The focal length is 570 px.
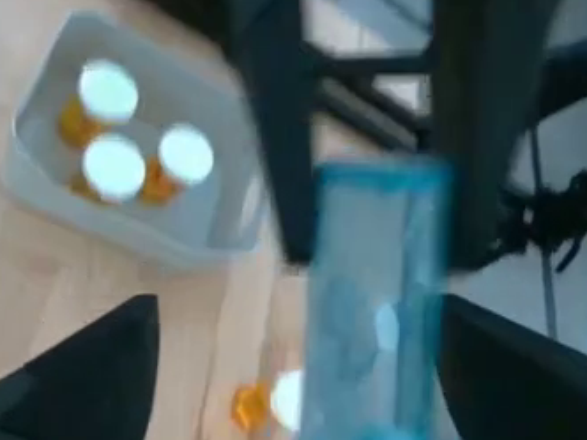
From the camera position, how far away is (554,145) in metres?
2.744

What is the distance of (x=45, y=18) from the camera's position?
1.559 ft

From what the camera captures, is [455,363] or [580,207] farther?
[580,207]

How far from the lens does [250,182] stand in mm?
487

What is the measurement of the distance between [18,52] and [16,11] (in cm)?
4.0

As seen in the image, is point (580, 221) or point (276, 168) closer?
point (276, 168)

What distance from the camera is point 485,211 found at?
94 millimetres

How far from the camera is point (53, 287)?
405 millimetres

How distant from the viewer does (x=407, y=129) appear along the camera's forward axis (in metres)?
0.735

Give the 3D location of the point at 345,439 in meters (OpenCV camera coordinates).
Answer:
(0.009, 0.037, 0.097)

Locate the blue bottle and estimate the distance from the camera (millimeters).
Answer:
[372, 340], 95 millimeters

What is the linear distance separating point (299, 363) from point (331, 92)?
1.018ft

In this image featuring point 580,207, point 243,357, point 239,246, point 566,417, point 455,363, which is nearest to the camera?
point 566,417

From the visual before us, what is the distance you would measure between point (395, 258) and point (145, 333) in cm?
4.2

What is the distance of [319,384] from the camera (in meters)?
0.097

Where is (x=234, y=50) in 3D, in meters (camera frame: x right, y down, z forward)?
(-0.009, -0.027, 0.090)

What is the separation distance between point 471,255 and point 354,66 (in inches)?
21.02

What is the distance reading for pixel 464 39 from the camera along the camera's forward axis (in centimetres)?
9.6
